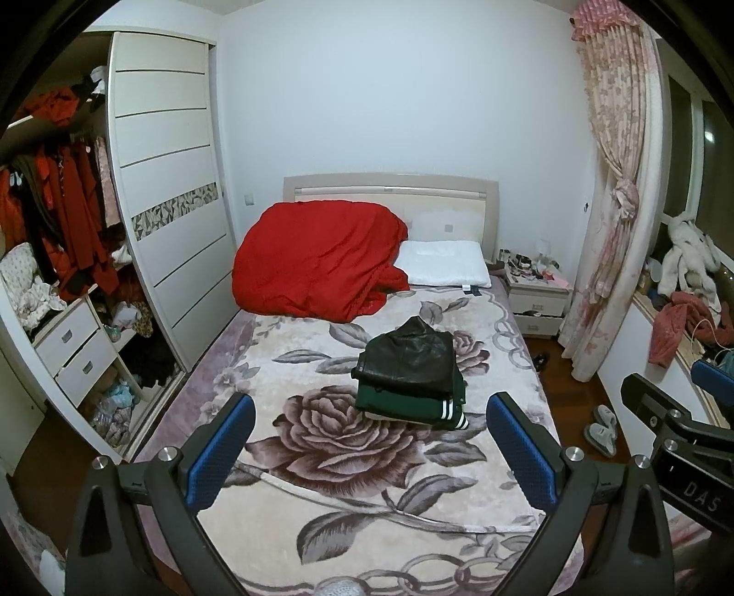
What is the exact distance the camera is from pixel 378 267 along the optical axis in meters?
1.421

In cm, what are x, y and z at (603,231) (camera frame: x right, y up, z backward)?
(135.7, 45.5, -114.7)

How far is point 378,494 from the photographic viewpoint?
2.053 ft

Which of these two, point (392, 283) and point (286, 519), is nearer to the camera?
point (286, 519)

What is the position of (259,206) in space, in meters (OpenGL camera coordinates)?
(-0.812, 0.788, -1.924)

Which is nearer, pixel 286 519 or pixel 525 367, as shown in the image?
pixel 286 519

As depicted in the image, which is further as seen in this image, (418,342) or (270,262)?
(270,262)

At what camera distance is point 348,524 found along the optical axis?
0.553 meters

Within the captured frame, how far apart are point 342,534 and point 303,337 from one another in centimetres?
82.7

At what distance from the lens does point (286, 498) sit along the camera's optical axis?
61.4 cm

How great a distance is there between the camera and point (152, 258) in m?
1.245

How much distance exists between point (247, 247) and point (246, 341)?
56.3cm

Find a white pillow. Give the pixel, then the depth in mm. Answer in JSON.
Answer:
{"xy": [442, 263], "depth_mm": 1554}

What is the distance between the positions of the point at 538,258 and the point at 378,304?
123.8 centimetres

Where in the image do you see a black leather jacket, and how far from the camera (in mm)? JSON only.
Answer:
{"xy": [410, 356], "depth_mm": 834}

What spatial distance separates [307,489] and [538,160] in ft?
6.846

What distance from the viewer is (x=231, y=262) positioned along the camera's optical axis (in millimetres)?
2057

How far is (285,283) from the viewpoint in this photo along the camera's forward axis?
133.8cm

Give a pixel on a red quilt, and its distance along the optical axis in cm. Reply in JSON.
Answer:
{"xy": [316, 261], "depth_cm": 134.4}

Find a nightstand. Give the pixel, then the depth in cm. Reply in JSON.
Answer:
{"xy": [536, 298], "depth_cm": 155.9}

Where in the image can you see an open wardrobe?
(69,229)

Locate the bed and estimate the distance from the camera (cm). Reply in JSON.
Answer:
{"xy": [321, 504], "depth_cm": 60.0}

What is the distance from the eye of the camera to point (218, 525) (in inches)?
20.71
